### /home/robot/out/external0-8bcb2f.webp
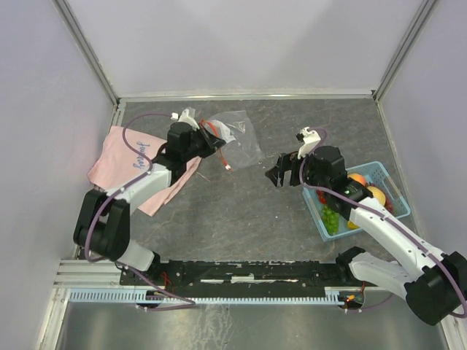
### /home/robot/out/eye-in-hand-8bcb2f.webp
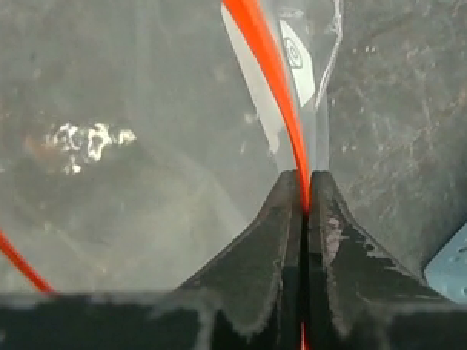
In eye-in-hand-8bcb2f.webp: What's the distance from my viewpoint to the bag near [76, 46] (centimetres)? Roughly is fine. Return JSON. {"result_cm": 29}
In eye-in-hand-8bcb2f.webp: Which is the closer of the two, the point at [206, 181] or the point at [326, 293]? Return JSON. {"result": "point at [326, 293]"}
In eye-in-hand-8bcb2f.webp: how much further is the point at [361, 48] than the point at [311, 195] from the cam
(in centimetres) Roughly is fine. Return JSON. {"result_cm": 29}
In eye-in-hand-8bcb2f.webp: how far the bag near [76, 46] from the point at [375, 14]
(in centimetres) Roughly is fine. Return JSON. {"result_cm": 23}
